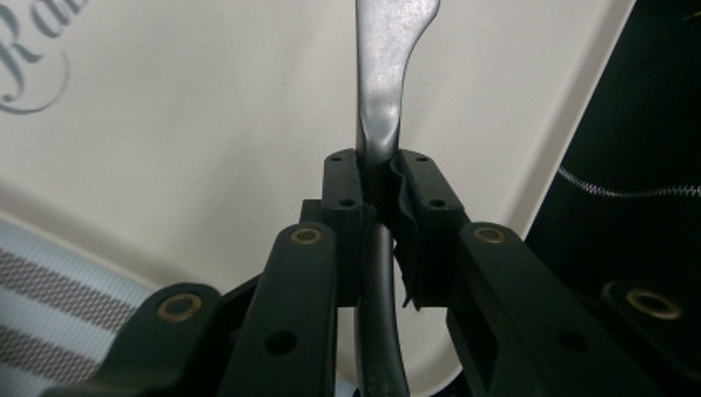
Prompt: Less than 20 centimetres from the camera: is that where the tray at (166, 165) is? Yes or no?
Response: yes

Prompt: Measure the tray at (166, 165) to the knife at (381, 90), straight line. A rough figure will do.
Response: 9 centimetres

Prompt: Can you tell how far the knife at (381, 90) is from the camera? A rough figure will do.
Response: 10 centimetres

Prompt: Estimate how far from the lens the point at (334, 171) is. A rough figure will do.
Response: 10 centimetres

Prompt: how far apart the point at (303, 173) and the point at (200, 304)
A rough figure will do.
Response: 10 centimetres

Prompt: How far does the point at (489, 254) lie from the point of view of this shot? A rough figure will do.
Response: 7 centimetres

Prompt: the camera and the point at (381, 341) less than 20 centimetres apart? Yes or no?
Response: yes

